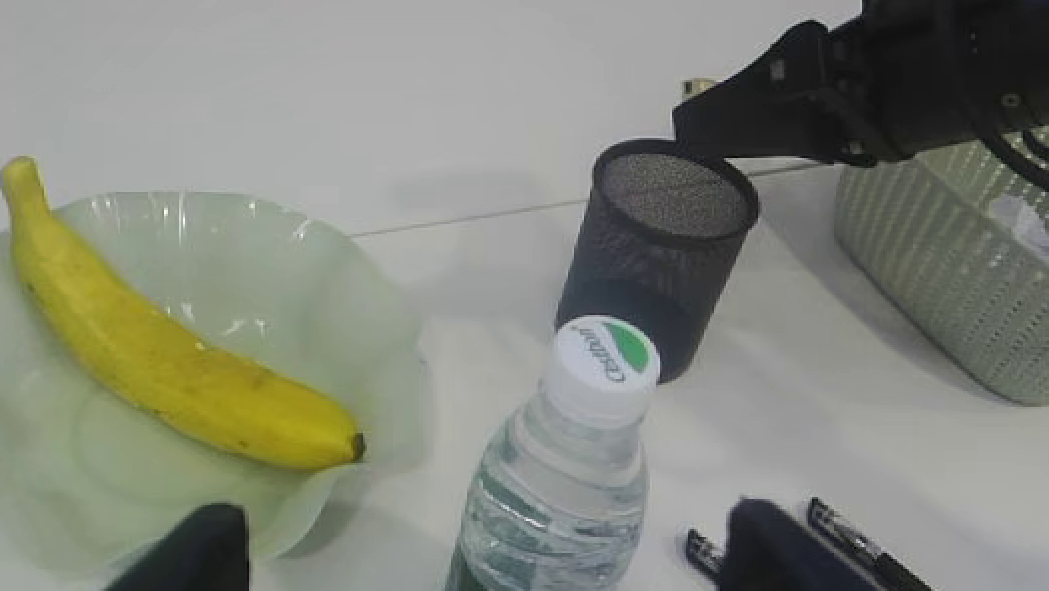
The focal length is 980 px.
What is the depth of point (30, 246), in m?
0.438
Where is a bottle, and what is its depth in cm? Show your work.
Pixel: (553, 516)
Opposite edges: (469, 489), (631, 555)
Span in the image = √((631 − 469)² + (555 − 489)²) = 175 px
True span ≈ 5.7 cm
Distance from the camera = focal length × true span / span in the image = 980 × 5.7 / 175 = 31.9 cm
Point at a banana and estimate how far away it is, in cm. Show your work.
Pixel: (202, 390)
Opposite edges: (10, 226), (312, 468)
Span in the image = √((312 − 10)² + (468 − 226)²) = 387 px
True span ≈ 17.4 cm
Distance from the camera = focal length × true span / span in the image = 980 × 17.4 / 387 = 44.1 cm
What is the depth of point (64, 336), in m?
0.450
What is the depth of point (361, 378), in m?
0.454
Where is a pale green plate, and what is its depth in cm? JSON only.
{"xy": [88, 480], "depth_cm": 42.7}
